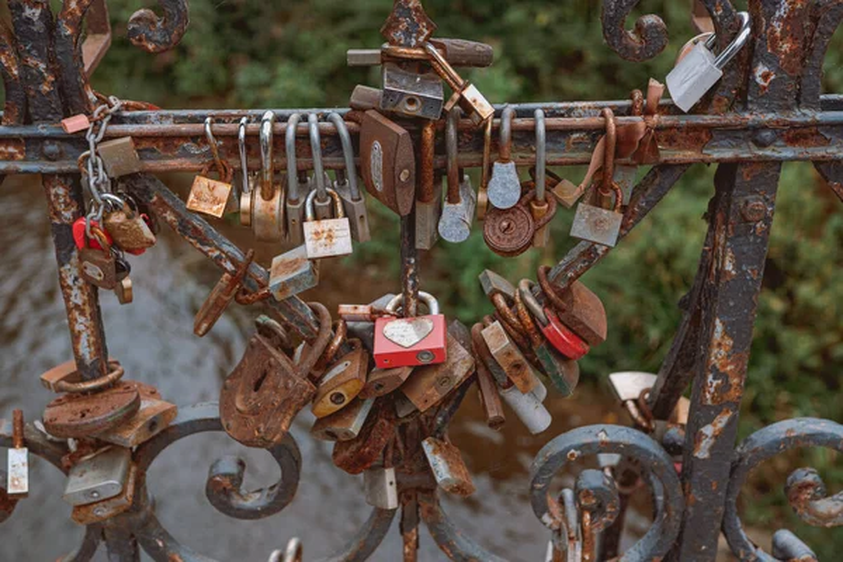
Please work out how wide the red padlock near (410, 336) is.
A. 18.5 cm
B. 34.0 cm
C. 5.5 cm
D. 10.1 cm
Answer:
C.
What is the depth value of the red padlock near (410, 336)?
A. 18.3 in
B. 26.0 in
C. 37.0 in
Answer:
C.
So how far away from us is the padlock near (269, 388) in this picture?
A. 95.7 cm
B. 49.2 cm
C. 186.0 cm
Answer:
A.
